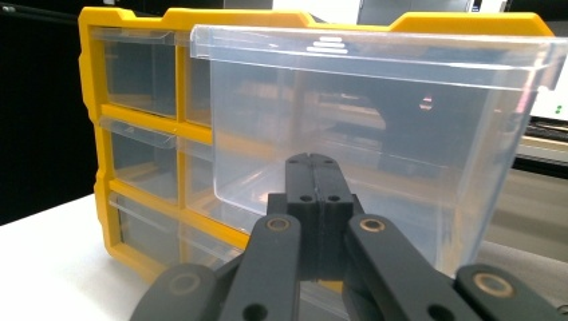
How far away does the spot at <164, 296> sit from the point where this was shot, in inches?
I'd estimate 2.0 in.
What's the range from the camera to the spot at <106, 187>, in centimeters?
Somewhere near 35.9 cm.
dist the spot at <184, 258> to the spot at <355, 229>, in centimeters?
Just about 30.8 cm.
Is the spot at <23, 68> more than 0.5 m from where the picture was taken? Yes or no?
yes
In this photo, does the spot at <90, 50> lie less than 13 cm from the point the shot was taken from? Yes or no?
no
